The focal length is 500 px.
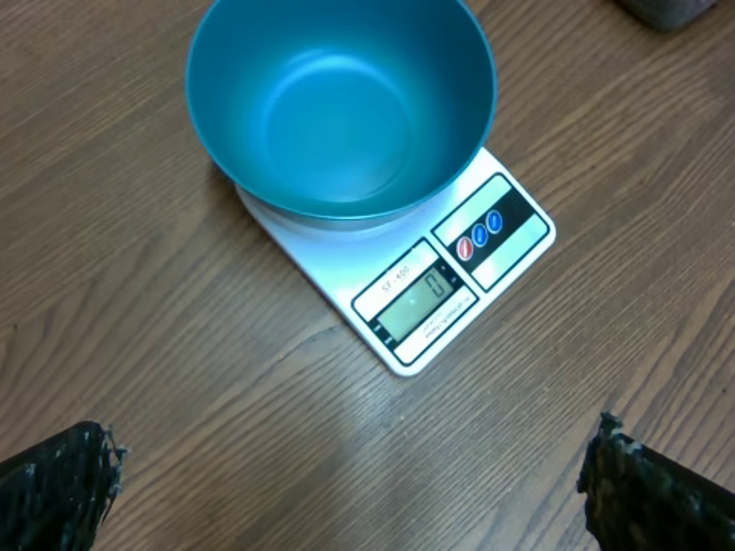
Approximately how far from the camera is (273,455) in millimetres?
309

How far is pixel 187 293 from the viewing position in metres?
0.331

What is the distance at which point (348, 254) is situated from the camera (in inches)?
12.65

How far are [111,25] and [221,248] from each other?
207 mm

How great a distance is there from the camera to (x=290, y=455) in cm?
31.0

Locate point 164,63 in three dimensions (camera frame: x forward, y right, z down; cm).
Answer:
(37.5, -15.6, -16.3)

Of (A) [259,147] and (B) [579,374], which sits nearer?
(A) [259,147]

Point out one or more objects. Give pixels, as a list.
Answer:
- display window (417, 300)

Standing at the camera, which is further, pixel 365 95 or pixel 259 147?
pixel 365 95

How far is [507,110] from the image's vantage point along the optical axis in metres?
0.385

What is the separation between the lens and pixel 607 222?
367 mm

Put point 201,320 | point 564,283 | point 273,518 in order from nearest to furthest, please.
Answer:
point 273,518, point 201,320, point 564,283

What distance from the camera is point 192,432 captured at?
0.309 metres

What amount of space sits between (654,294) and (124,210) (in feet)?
1.242

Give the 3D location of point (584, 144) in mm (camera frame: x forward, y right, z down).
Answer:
(383, 165, -100)

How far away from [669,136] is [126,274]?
0.416m

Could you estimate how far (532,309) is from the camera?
13.61 inches

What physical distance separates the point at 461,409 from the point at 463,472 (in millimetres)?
39
